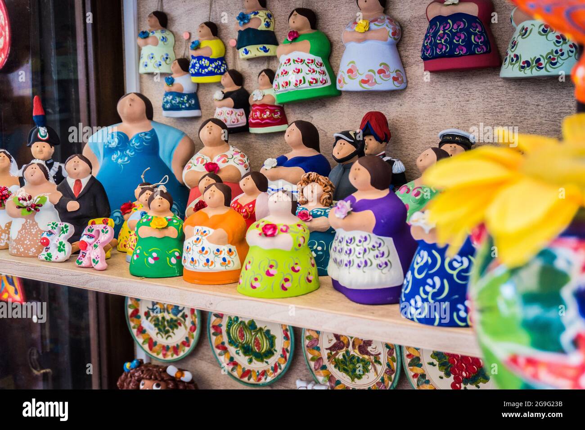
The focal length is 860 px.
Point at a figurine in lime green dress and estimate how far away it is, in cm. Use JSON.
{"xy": [278, 254], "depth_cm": 68.0}
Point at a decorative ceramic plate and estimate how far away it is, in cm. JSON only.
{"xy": [351, 361], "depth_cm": 81.6}
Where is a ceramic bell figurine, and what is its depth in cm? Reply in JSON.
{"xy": [370, 237], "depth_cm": 65.0}
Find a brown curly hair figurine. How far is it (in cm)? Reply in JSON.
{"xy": [154, 377], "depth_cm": 89.4}
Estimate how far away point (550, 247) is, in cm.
45.4
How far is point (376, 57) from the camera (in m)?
0.757
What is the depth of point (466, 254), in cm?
61.4
